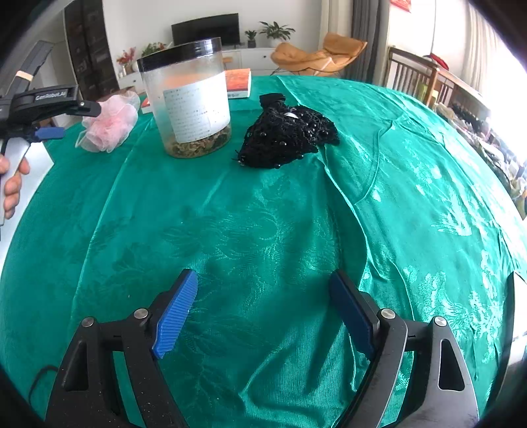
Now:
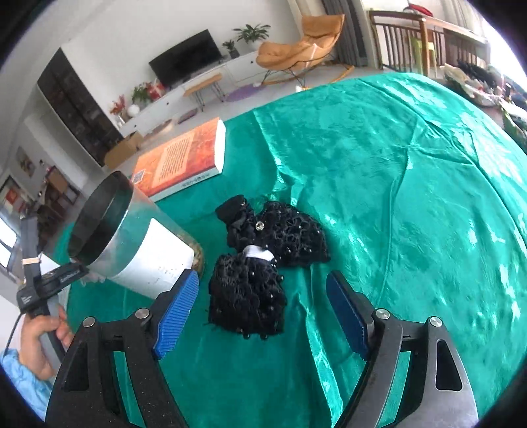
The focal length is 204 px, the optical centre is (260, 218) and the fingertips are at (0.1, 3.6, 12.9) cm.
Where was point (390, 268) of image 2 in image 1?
[380, 162]
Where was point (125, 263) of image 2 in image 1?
[187, 82]
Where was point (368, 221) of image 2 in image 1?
[363, 139]
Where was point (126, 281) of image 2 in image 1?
[175, 102]
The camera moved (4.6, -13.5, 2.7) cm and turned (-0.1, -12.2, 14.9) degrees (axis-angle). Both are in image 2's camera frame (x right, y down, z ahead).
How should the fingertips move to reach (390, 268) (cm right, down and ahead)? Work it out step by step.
In image 1: (380, 162)
Lens distortion: too large to triangulate
Depth by eye ≈ 12.9 cm
Right of the camera ≈ 9.9 cm
Down from the camera ≈ 3.8 cm
Offset = (right, down, depth) - fingertips = (9.9, 3.8, 12.9) - (0.1, 3.6, 12.9) = (9.8, 0.2, 0.0) cm
If I closed now, would that point be between the fingertips? no
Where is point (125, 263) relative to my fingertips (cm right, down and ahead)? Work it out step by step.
In image 1: (187, 82)
Lens distortion: too large to triangulate
Depth by eye ≈ 11.9 cm
Right of the camera ≈ -9.5 cm
Down from the camera ≈ 3.2 cm
Offset = (right, down, depth) - fingertips = (-9.5, 3.2, 11.9) - (0.1, 3.6, 12.9) = (-9.6, -0.4, -1.0) cm
If I closed now, would that point be between the fingertips? no
